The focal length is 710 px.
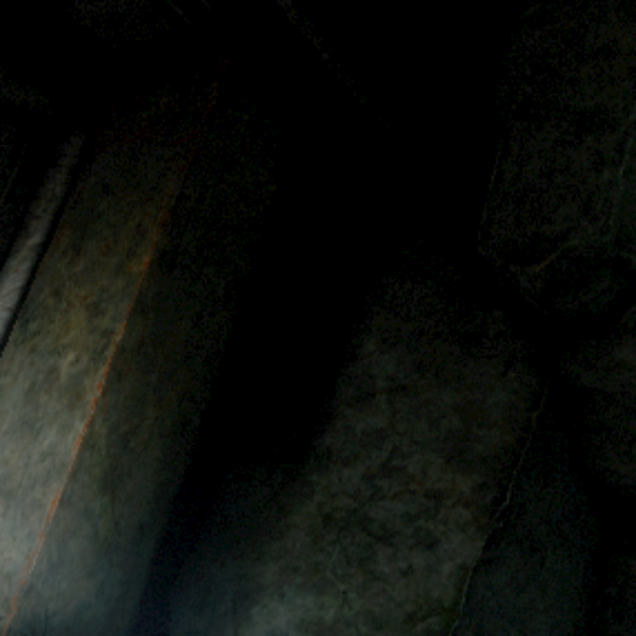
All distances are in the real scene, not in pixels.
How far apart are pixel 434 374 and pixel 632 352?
2.63 ft

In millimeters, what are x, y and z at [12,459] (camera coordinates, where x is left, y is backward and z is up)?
(1096, -2470, -504)

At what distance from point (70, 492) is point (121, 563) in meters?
0.42

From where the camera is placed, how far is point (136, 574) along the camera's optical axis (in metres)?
2.71

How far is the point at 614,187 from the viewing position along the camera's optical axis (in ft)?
9.78

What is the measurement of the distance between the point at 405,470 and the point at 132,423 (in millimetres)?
1349

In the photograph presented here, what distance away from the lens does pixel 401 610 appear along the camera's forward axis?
10.2 ft

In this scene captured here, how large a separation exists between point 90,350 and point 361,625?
1.58m

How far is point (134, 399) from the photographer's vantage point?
254 cm

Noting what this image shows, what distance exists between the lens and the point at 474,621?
3096mm

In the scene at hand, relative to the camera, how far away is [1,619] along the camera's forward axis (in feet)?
7.39

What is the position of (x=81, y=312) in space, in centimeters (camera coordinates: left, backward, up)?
(88, -255, 2)

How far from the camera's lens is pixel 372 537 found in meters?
3.29

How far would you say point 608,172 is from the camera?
9.79ft

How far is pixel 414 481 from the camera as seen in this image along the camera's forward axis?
11.0 ft

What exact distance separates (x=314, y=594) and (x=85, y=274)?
5.44 ft

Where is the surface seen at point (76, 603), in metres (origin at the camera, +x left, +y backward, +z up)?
(0.84, -2.48, -0.97)
